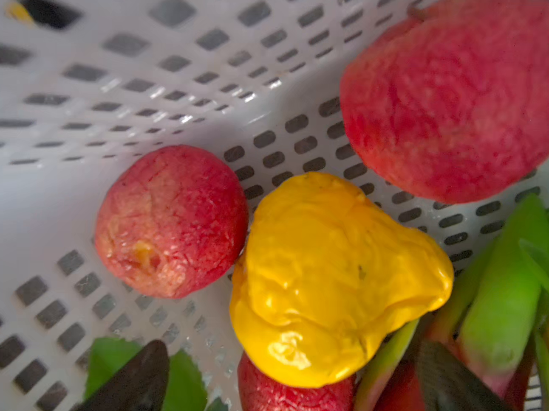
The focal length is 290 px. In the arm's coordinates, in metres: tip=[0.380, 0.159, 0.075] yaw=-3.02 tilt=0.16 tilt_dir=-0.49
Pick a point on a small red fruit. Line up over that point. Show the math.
Small red fruit: pixel (172, 221)
Where the gripper would land: (289, 356)
Offset right in the picture ~ -0.041 m
Offset up in the picture ~ 0.039 m
Picture right, in the arm's axes = (cos(yaw), sin(yaw)) = (cos(-3.02), sin(-3.02)) = (-0.993, -0.121)
Picture up, in the arm's axes = (-sin(yaw), cos(yaw)) = (0.121, -0.993)
Move = offset right * picture right + offset up * picture up = -0.041 * (-0.993, -0.121) + 0.039 * (0.121, -0.993) = (0.045, -0.034) m
Goal = tip + move = (0.380, 0.159) + (0.045, -0.034) = (0.425, 0.125) m
Distance to move = sqrt(0.045**2 + (-0.034)**2) = 0.056 m
Lined up already (within 0.02 m)? 0.056 >= 0.02, so no
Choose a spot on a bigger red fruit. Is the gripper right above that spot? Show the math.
Bigger red fruit: pixel (454, 93)
Where the gripper would land: (289, 356)
Offset right in the picture ~ 0.037 m
Offset up in the picture ~ 0.078 m
Picture right, in the arm's axes = (cos(yaw), sin(yaw)) = (cos(-3.02), sin(-3.02)) = (-0.993, -0.121)
Picture up, in the arm's axes = (-sin(yaw), cos(yaw)) = (0.121, -0.993)
Move = offset right * picture right + offset up * picture up = 0.037 * (-0.993, -0.121) + 0.078 * (0.121, -0.993) = (-0.027, -0.082) m
Goal = tip + move = (0.380, 0.159) + (-0.027, -0.082) = (0.353, 0.077) m
Distance to move = sqrt((-0.027)**2 + (-0.082)**2) = 0.086 m
Lined up (within 0.02 m)? 0.086 >= 0.02, so no
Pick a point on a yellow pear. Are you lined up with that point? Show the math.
Yellow pear: pixel (331, 278)
Where the gripper would land: (289, 356)
Offset right in the picture ~ 0.012 m
Offset up in the picture ~ 0.031 m
Picture right, in the arm's axes = (cos(yaw), sin(yaw)) = (cos(-3.02), sin(-3.02)) = (-0.993, -0.121)
Picture up, in the arm's axes = (-sin(yaw), cos(yaw)) = (0.121, -0.993)
Move = offset right * picture right + offset up * picture up = 0.012 * (-0.993, -0.121) + 0.031 * (0.121, -0.993) = (-0.008, -0.032) m
Goal = tip + move = (0.380, 0.159) + (-0.008, -0.032) = (0.372, 0.127) m
Distance to move = sqrt((-0.008)**2 + (-0.032)**2) = 0.033 m
Lined up (within 0.02 m)? 0.033 >= 0.02, so no
